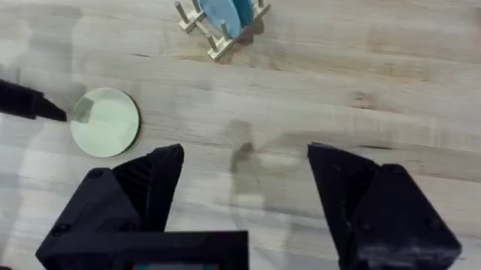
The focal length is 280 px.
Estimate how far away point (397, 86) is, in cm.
43.0
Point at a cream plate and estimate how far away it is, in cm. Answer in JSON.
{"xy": [105, 122], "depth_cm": 45.6}
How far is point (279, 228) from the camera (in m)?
0.427
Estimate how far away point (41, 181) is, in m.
0.457
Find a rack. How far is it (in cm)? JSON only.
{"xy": [222, 46], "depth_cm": 43.7}
